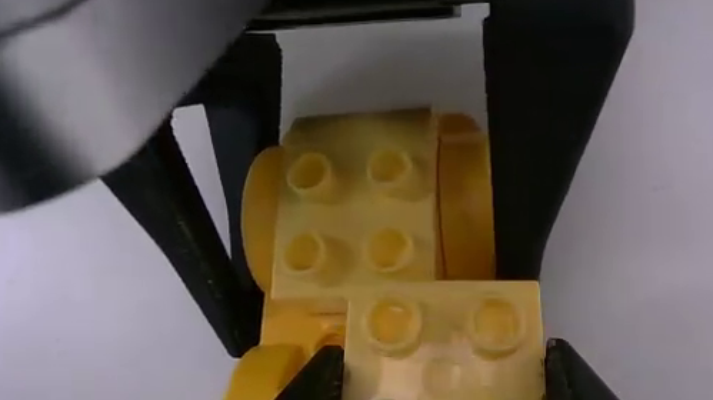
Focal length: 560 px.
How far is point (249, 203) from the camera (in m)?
0.11
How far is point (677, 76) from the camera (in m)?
0.16
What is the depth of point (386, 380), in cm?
8.7
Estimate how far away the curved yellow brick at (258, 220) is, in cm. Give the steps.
Physical span ≈ 2.7 cm
Endpoints: (253, 278), (266, 148)
Span in pixels = sqrt((266 - 253)^2 + (278 - 148)^2) = 131 px
Depth = focal length * physical span / span in pixels = 560 * 2.7 / 131 = 11.5 cm
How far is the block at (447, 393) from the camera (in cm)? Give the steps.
Physical span ≈ 3.0 cm
Endpoints: (343, 393), (542, 393)
Span in pixels = 542 - 343 = 199 px
Depth = focal length * physical span / span in pixels = 560 * 3.0 / 199 = 8.4 cm
